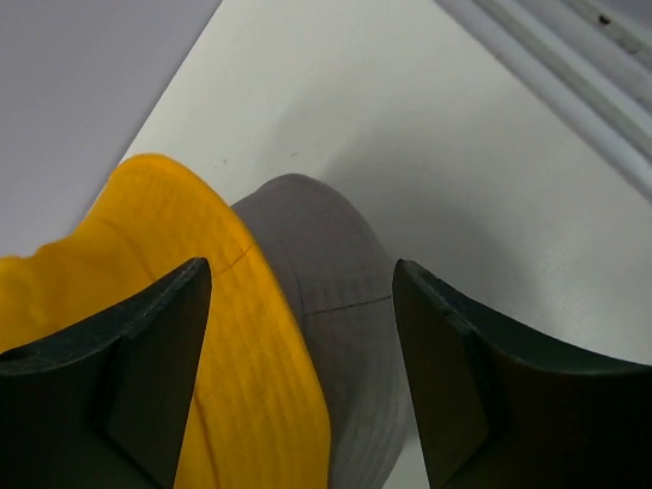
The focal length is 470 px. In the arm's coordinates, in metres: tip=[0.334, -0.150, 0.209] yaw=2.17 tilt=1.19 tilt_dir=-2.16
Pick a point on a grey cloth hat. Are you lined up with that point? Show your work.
Grey cloth hat: pixel (358, 375)
Going straight down, the gripper lands at: (523, 270)
Offset right in the image ≈ -0.033 m
Offset up in the image ≈ -0.050 m
Image right, in the arm's axes = (cos(yaw), sin(yaw)) = (cos(2.17), sin(2.17)) = (-0.564, 0.826)
Image up, in the arm's axes = (-sin(yaw), cos(yaw)) = (-0.826, -0.564)
Move = offset right × image right + offset up × image up = -0.033 × (-0.564, 0.826) + (-0.050) × (-0.826, -0.564) = (0.060, 0.001) m
Goal = tip + move = (0.334, -0.150) + (0.060, 0.001) = (0.394, -0.149) m
Length of the move = √(0.060² + 0.001²) = 0.060 m
Lined up (within 0.02 m)? 0.060 ≥ 0.02, so no
